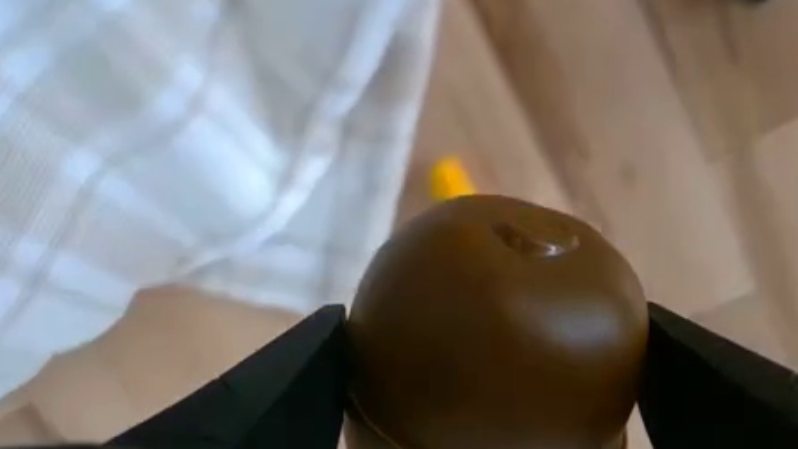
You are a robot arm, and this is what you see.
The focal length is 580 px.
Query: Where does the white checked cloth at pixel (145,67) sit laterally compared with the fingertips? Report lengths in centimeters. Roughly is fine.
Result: 8 left
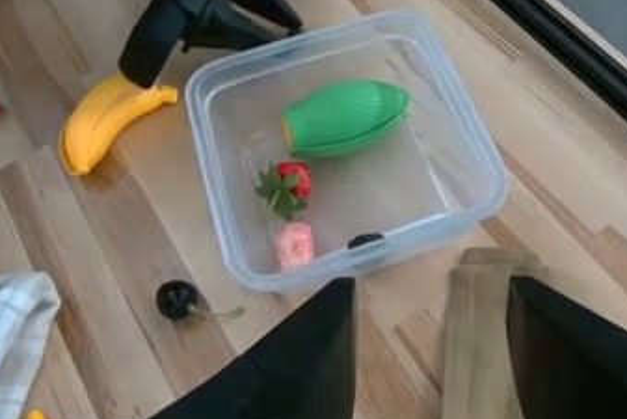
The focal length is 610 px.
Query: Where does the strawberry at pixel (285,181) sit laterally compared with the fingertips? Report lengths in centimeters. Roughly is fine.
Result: 7 left
